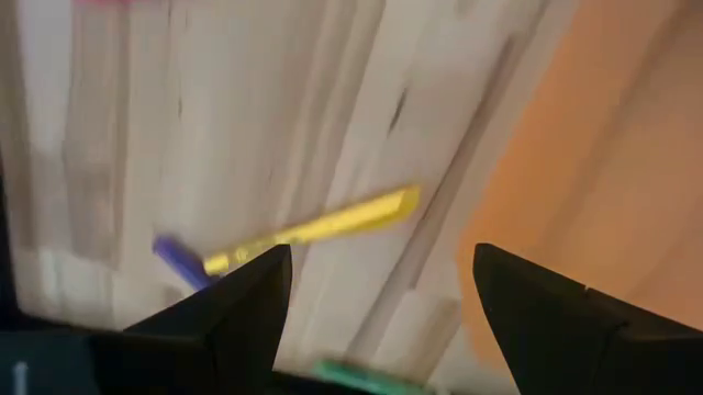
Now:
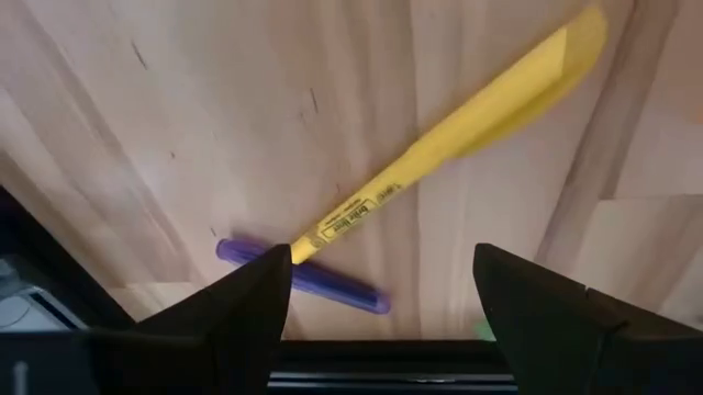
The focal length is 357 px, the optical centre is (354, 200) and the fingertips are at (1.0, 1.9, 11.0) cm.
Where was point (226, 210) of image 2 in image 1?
[174, 216]
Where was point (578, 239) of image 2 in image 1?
[391, 314]
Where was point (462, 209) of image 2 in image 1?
[331, 271]
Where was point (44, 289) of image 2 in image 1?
out of view
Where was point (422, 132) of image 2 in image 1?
[325, 212]
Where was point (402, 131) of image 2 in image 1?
[314, 206]
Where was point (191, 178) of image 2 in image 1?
[164, 184]
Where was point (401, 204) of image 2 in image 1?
[296, 253]
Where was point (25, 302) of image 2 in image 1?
out of view
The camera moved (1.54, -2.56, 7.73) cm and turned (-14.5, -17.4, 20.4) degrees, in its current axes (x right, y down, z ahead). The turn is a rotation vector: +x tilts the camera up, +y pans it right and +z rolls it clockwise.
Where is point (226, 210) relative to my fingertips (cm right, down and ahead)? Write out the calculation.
Same point in image 1: (174, 216)
Lens distortion: small
With the camera's turn undone = (174, 216) rotated by (14.5, 17.4, -20.4) degrees = (293, 167)
Disparity in x = 293 - 226 = 67 px
Pixels from centre = 293 - 354 = -61 px
Depth = (focal length × move right - pixels from centre × move ahead) / disparity = (357 × 1.54 - (-61) × 7.73) / 67 = (549.78 - (-471.53)) / 67 = 1021.31 / 67 = 15.2 cm
Right of the camera = (x - centre x) × depth / focal length = (226 - 354) × 15.2 / 357 = -5.4 cm
Down from the camera = (y - centre y) × depth / focal length = (210 - 200) × 15.2 / 357 = 0.4 cm
From the fingertips = (right, down, depth) - fingertips = (-5.4, 0.4, 15.2) - (1.0, 1.9, 11.0) = (-6.4, -1.5, 4.2) cm
Would closing now pinch that exact spot? no
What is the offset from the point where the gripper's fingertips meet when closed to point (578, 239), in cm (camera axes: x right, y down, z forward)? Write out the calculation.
Same point in image 1: (391, 314)
Lens distortion: small
With the camera's turn undone = (391, 314) rotated by (14.5, 17.4, -20.4) degrees = (526, 187)
Disparity in x = 526 - 578 = -52 px
Pixels from centre = 526 - 354 = 172 px
Depth = (focal length × move right - pixels from centre × move ahead) / disparity = (357 × 1.54 - 172 × 7.73) / (-52) = (549.78 - 1329.56) / (-52) = -779.78 / (-52) = 15.0 cm
Right of the camera = (x - centre x) × depth / focal length = (578 - 354) × 15.0 / 357 = 9.4 cm
Down from the camera = (y - centre y) × depth / focal length = (239 - 200) × 15.0 / 357 = 1.6 cm
From the fingertips = (right, down, depth) - fingertips = (9.4, 1.6, 15.0) - (1.0, 1.9, 11.0) = (8.4, -0.3, 4.0) cm
Would closing now pinch that exact spot? no
